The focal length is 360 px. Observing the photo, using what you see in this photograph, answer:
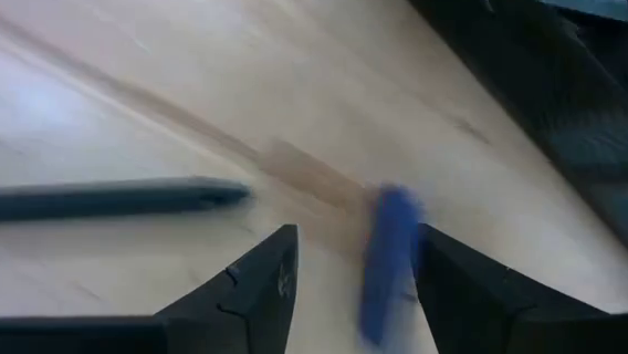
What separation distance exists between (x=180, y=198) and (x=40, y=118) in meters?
0.05

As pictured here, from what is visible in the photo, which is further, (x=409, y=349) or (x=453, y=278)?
(x=409, y=349)

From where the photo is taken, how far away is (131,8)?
0.376 feet

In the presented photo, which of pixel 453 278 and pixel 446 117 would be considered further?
pixel 446 117

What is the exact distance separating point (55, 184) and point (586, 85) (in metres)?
0.17

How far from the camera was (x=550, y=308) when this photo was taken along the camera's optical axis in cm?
5.8

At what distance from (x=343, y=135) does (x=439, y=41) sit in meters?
0.04

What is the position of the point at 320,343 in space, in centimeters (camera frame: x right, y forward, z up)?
(0.2, 11.4, -5.3)

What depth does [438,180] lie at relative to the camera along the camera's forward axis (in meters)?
0.12

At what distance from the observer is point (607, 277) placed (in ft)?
0.38

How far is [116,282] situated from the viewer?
0.372 ft

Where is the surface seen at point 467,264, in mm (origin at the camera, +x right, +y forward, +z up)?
(33, 76, -19)

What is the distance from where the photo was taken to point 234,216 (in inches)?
4.49

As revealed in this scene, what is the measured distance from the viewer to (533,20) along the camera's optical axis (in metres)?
0.11

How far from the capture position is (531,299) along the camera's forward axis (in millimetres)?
61

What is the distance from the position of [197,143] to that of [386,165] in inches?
2.36

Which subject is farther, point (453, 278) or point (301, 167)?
point (301, 167)

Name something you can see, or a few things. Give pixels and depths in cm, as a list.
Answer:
- black pen (110, 200): 11.4 cm
